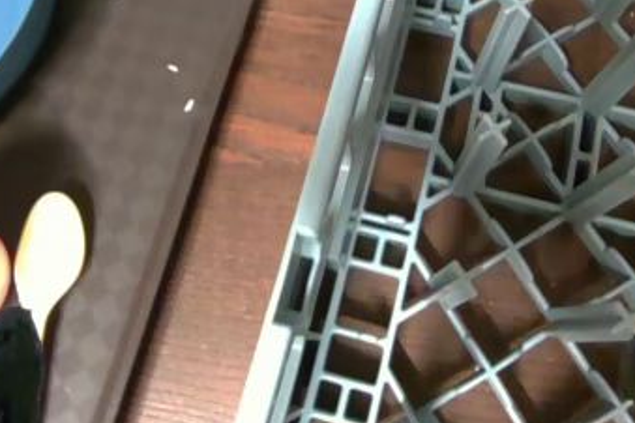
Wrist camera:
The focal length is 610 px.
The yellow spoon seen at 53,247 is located 24.0cm from the end effector's fingertips.
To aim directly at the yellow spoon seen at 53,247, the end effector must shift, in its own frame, down.
